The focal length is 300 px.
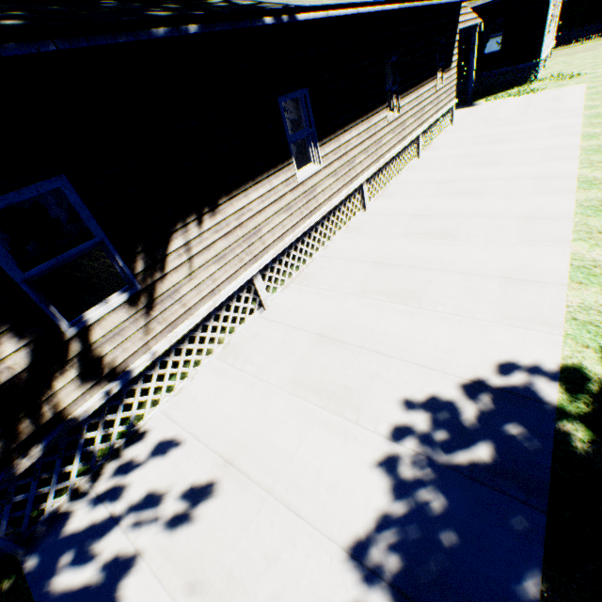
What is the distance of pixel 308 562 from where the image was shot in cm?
298

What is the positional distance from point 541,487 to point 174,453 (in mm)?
4424

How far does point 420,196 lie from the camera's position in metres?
9.29

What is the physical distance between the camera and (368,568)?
2844 millimetres

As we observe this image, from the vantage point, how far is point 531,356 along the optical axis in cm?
415

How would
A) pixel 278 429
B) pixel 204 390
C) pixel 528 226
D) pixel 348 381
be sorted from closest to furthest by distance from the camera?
pixel 278 429, pixel 348 381, pixel 204 390, pixel 528 226

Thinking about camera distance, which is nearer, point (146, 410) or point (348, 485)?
point (348, 485)

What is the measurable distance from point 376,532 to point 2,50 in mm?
5015

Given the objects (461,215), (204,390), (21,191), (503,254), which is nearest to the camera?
(21,191)

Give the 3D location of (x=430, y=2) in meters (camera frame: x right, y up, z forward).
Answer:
(3.17, 7.33, 7.38)

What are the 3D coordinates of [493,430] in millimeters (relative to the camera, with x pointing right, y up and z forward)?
(2253, -1515, 3525)

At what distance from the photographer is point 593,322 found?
4.34m

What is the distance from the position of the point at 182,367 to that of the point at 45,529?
2.72 m

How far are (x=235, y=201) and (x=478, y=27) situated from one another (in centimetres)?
1987

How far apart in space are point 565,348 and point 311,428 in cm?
364

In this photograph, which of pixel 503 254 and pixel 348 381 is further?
pixel 503 254

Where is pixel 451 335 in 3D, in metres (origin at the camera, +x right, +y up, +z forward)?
(2.38, -0.54, 4.77)

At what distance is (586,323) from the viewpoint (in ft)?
14.3

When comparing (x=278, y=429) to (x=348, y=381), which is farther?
(x=348, y=381)

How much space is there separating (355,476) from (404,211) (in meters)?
7.40

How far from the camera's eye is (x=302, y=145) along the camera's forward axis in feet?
30.3

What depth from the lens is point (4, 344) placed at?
3248 millimetres

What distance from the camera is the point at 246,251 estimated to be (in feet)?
18.9
